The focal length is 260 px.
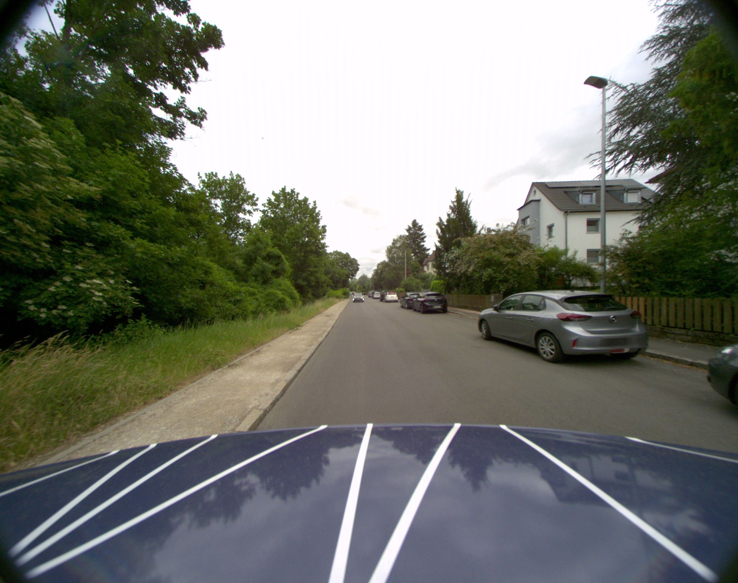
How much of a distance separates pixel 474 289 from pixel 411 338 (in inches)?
437

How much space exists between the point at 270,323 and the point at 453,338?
672 centimetres

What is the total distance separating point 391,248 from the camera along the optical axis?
70.4 m

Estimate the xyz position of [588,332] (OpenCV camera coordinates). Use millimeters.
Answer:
(3937, 689, 4678)

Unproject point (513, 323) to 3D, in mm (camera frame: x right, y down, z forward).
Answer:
(3466, 705, 6289)

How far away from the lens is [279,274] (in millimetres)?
20470

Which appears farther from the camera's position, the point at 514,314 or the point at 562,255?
the point at 562,255

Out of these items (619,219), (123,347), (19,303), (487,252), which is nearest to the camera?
(19,303)

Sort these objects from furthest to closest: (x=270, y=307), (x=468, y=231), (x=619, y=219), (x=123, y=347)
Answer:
(x=619, y=219), (x=468, y=231), (x=270, y=307), (x=123, y=347)

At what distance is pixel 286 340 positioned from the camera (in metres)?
8.92

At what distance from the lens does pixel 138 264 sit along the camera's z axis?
532cm

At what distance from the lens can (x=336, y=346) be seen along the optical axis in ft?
26.9

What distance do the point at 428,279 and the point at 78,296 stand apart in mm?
39757

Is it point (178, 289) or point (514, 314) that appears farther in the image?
point (178, 289)

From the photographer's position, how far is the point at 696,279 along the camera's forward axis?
6.62m

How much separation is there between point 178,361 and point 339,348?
158 inches

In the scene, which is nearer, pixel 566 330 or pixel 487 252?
pixel 566 330

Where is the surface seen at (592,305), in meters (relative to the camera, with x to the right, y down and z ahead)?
(4.36, 0.22, 5.09)

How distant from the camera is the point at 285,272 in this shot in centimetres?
2033

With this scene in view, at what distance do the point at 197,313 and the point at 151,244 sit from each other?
3071 mm

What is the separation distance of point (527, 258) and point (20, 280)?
56.3 feet

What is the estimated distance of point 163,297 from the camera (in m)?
7.51

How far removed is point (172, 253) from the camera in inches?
302
